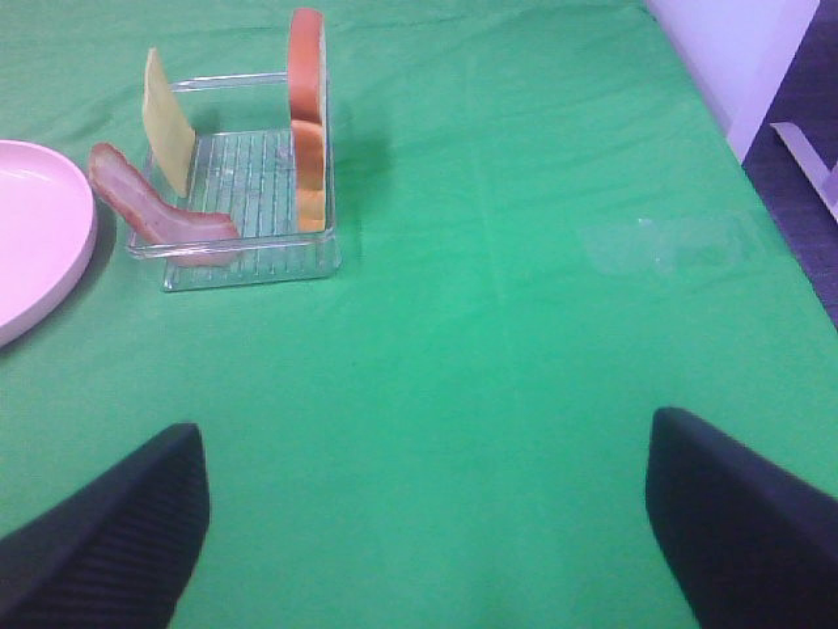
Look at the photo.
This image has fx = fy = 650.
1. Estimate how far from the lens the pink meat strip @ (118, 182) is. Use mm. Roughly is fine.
415
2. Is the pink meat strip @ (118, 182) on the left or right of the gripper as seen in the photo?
left
